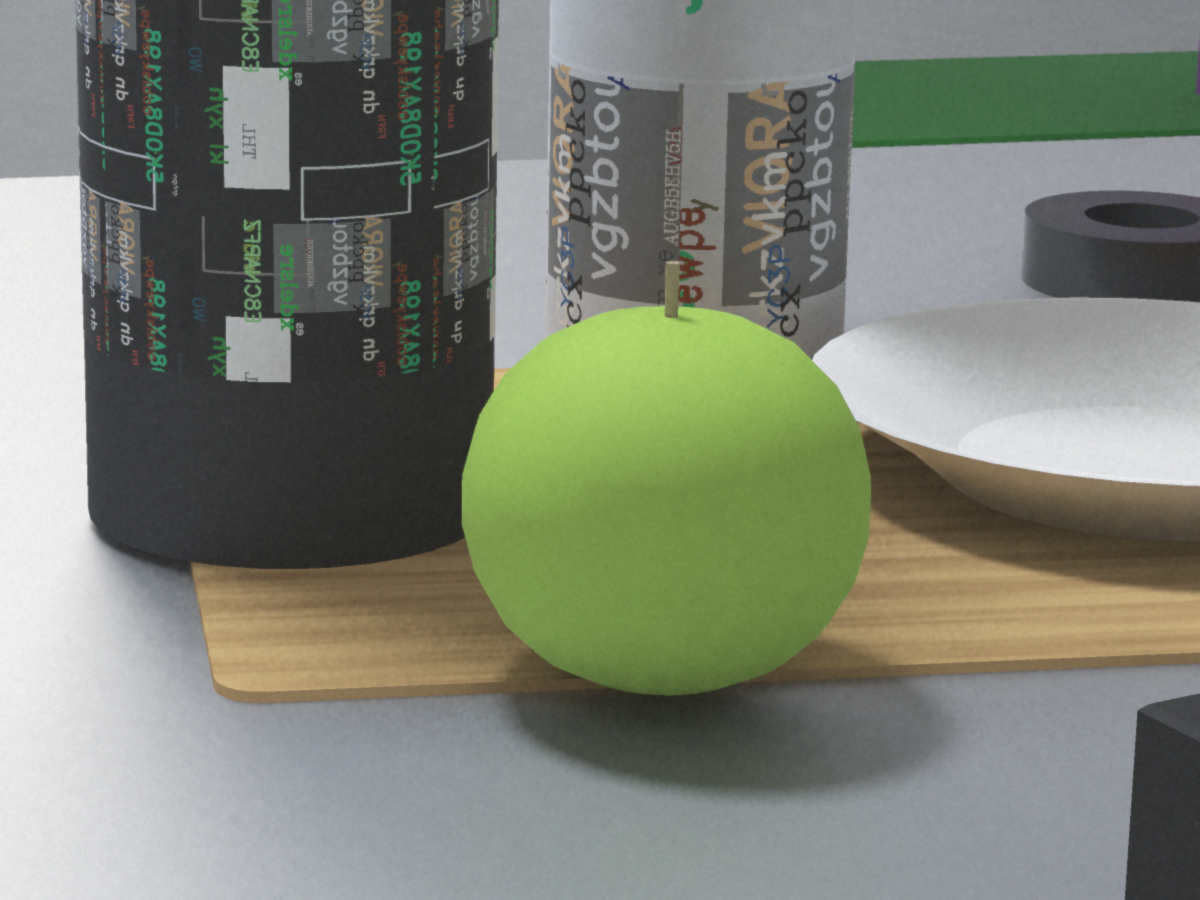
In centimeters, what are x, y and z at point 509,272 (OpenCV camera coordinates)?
(-2.5, -5.0, 98.1)

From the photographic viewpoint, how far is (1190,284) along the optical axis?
3.126 feet

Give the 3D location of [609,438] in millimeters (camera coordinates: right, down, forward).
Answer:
(2, -2, 621)

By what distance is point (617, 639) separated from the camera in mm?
629

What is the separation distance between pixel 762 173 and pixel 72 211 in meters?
0.293

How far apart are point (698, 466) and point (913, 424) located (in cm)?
19.0

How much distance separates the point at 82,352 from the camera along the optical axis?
891 mm

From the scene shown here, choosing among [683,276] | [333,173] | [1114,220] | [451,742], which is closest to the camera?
[451,742]

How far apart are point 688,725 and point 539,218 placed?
418 mm

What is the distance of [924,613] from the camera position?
70.4 centimetres

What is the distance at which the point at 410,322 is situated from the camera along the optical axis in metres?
0.717

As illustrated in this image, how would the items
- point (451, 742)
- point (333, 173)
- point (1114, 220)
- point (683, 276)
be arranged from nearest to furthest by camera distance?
point (451, 742) < point (333, 173) < point (683, 276) < point (1114, 220)

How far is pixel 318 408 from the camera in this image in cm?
71.3

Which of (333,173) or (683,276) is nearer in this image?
(333,173)

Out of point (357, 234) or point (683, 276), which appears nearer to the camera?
point (357, 234)

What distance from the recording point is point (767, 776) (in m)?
0.624

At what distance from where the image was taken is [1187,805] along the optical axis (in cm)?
54.2

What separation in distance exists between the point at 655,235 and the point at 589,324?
0.184 m

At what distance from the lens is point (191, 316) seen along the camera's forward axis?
710 millimetres

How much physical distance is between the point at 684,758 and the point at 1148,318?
271 millimetres

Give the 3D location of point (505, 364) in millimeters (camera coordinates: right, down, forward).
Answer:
(-24, -22, 887)

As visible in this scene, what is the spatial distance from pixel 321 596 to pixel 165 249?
77 millimetres

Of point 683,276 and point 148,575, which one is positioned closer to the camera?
point 148,575
